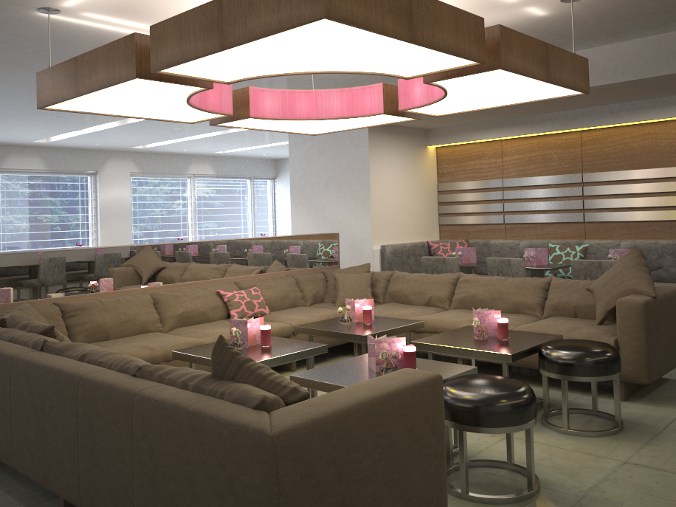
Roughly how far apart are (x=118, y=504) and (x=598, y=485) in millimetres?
1944

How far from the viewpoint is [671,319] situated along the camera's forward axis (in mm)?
4194

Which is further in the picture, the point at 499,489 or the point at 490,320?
the point at 490,320

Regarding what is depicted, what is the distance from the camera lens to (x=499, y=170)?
735 centimetres

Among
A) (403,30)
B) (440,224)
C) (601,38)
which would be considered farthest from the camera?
(440,224)

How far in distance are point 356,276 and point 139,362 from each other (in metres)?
3.41

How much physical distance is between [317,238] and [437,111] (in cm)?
217

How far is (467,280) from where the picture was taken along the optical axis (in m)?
5.29

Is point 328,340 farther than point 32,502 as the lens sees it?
Yes

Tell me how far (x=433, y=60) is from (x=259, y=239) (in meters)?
3.14

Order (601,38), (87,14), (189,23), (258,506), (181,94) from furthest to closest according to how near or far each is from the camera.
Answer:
(601,38) > (87,14) > (181,94) > (189,23) > (258,506)

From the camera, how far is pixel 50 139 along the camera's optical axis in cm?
1012

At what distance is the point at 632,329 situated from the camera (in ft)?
12.9

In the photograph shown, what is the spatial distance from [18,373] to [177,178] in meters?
10.5

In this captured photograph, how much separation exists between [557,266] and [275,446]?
4820mm

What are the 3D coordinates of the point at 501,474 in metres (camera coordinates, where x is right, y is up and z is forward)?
(0.73, -0.98, 3.03)

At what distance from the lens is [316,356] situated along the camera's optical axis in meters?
5.62

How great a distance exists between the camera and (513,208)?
7261mm

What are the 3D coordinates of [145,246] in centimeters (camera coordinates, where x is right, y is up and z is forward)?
(-148, 6, 501)

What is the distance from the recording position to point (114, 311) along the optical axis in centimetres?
449

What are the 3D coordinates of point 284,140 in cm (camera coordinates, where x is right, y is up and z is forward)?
(-92, 193, 1104)

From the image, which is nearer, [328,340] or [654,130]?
[328,340]

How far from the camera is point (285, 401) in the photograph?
2.09 m
